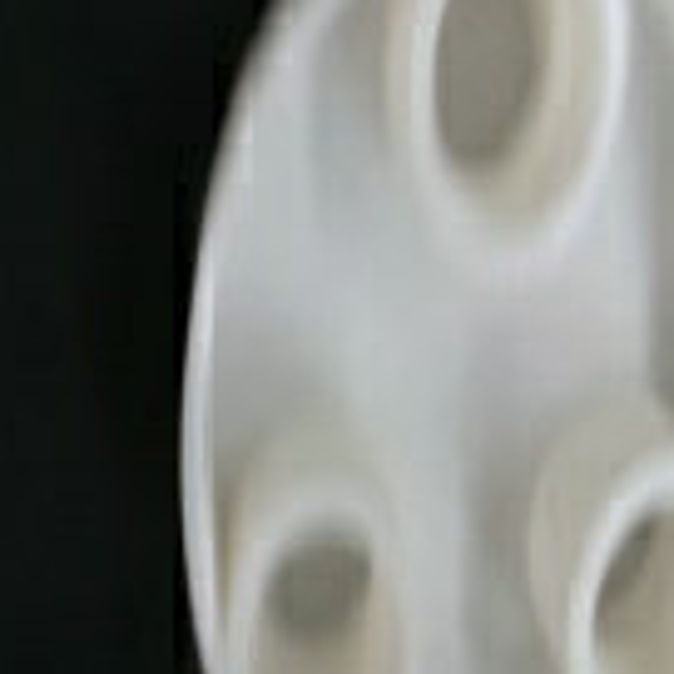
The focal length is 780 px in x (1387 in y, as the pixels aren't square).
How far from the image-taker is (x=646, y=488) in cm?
13.8

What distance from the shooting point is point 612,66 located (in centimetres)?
13.3

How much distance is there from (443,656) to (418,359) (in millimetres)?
34

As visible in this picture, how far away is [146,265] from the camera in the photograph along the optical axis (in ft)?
0.466

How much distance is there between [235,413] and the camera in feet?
0.457

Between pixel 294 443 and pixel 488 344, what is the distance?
3.7 centimetres

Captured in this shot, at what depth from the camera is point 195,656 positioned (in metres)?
0.154

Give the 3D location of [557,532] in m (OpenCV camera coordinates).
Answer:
(0.040, 0.020, 0.145)

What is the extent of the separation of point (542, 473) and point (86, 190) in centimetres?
8.9

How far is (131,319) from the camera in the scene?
0.143 meters

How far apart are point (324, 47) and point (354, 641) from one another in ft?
0.209

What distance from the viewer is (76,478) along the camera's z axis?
0.478 feet

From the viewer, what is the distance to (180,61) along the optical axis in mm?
138

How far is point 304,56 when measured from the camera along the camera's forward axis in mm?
134

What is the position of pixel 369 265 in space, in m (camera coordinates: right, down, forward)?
(0.006, -0.007, 0.141)

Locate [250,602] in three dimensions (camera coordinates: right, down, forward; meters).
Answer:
(-0.015, 0.026, 0.134)

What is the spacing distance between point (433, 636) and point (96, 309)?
73 millimetres

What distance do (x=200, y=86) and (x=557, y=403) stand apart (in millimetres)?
73
